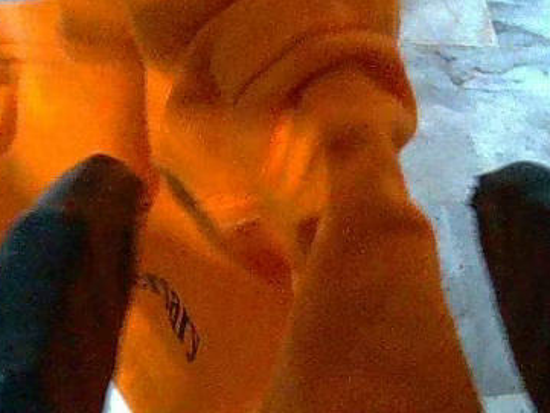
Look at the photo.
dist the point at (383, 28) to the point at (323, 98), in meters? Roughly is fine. They're about 0.02 m apart.
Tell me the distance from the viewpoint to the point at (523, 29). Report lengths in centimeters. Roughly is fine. It's about 108 cm away.
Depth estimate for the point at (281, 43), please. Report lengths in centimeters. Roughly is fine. 10 cm.
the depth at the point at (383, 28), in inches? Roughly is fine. It's roughly 4 in from the lens.
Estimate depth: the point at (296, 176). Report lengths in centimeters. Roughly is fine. It's about 10 cm away.
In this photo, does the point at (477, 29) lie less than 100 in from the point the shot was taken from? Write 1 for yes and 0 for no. 1
